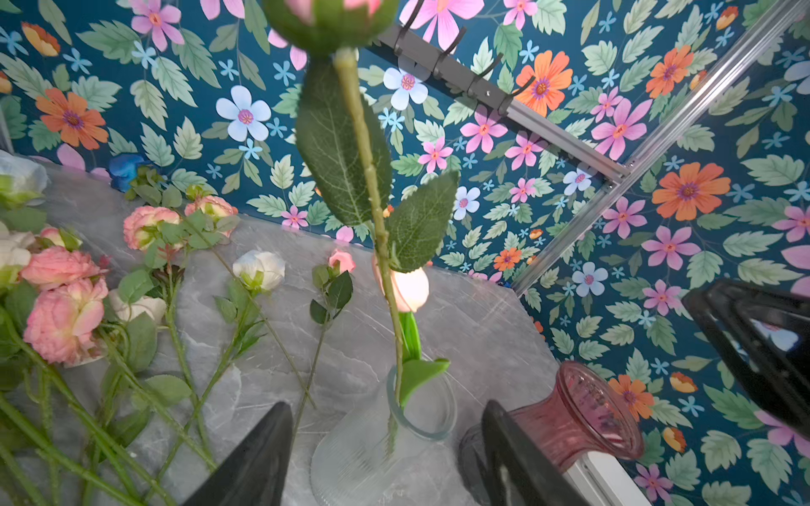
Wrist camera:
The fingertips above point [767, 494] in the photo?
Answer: Yep.
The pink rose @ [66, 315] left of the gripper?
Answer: Yep.
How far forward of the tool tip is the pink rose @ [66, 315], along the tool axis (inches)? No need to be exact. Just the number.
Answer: 6
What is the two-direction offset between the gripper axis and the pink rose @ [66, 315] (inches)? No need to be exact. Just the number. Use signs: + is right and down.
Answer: [-12, 3]
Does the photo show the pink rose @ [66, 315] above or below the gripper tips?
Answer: Above.
